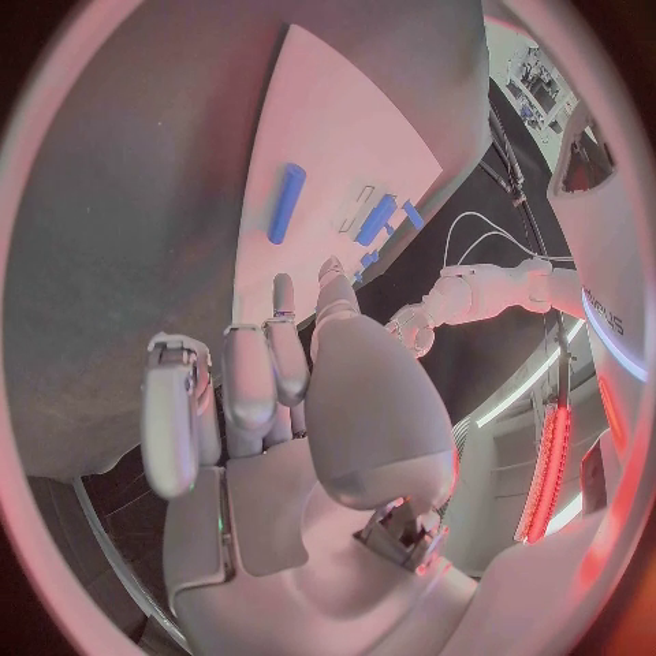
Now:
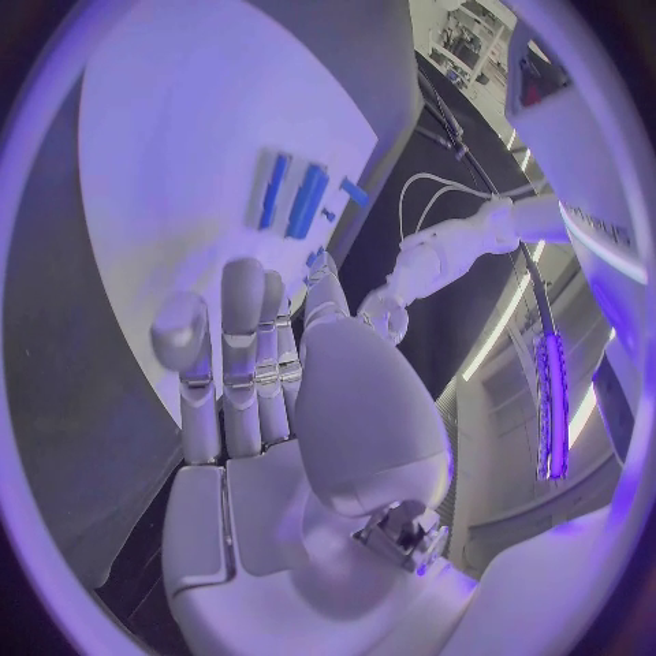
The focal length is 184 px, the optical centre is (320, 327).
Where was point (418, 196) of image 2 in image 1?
[467, 232]
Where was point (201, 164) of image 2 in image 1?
[320, 178]
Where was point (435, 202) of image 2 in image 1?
[481, 242]
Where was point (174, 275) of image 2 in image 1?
[279, 242]
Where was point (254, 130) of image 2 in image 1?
[355, 164]
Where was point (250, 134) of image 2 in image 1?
[352, 166]
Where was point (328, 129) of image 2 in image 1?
[402, 167]
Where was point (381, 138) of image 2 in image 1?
[445, 170]
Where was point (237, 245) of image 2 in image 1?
[321, 235]
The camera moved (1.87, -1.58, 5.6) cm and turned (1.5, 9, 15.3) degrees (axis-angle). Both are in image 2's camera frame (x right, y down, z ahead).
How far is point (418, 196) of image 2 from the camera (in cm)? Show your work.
In image 1: (467, 232)
Lens distortion: too large to triangulate
Depth by eye ≈ 58.4 cm
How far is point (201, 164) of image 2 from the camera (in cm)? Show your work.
In image 1: (320, 178)
Lens distortion: too large to triangulate
Depth by eye ≈ 7.1 cm
